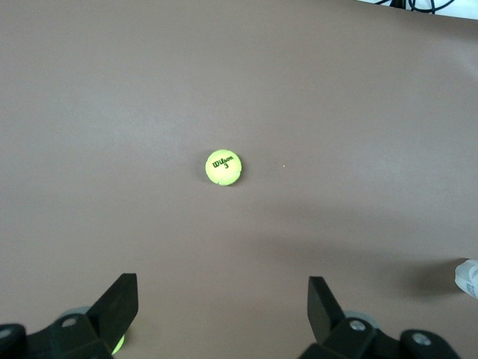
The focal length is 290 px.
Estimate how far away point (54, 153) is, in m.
0.591
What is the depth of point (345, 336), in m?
0.104
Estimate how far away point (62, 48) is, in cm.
57.9
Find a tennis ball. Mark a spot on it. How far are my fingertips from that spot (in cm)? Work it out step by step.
Where the fingertips would meet: pixel (223, 292), depth ≈ 16.4 cm
Tennis ball: pixel (222, 164), depth ≈ 53.5 cm
Forward = object depth - fingertip depth = 53.5 - 16.4 = 37.1 cm
Right of the fingertips ≈ -2.4 cm
Down from the fingertips ≈ -9.6 cm
Distance = √(forward² + right² + down²) = √(37.1² + (-2.4)² + (-9.6)²) = 38.4 cm
